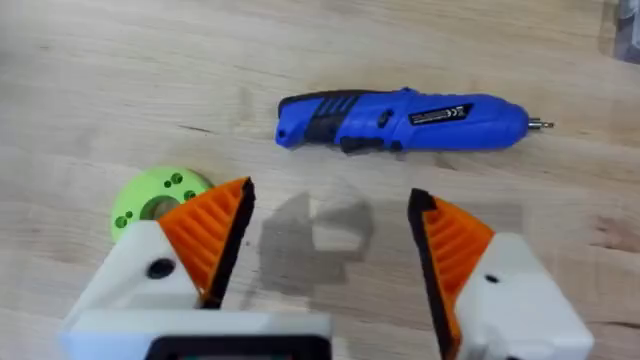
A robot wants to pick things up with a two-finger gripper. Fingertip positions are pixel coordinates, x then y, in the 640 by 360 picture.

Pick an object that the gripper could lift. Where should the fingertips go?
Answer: [[395, 83], [396, 166]]

